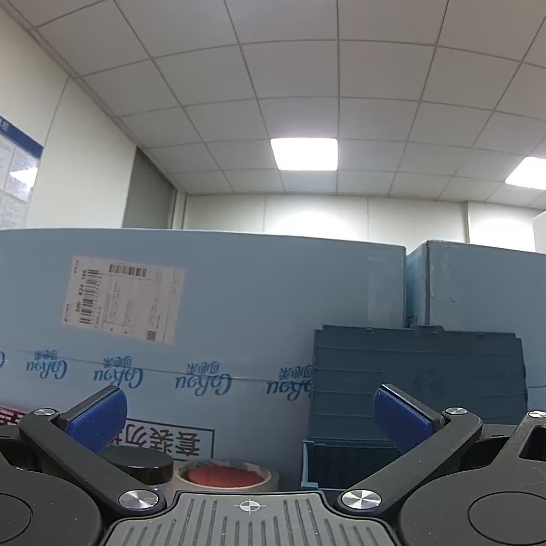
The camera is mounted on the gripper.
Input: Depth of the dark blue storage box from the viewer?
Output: 0.297 metres
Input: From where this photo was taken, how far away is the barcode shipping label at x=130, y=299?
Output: 0.366 metres
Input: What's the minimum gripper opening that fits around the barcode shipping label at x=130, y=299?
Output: 0.073 metres
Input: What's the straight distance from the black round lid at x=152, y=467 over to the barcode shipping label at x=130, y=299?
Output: 0.182 metres
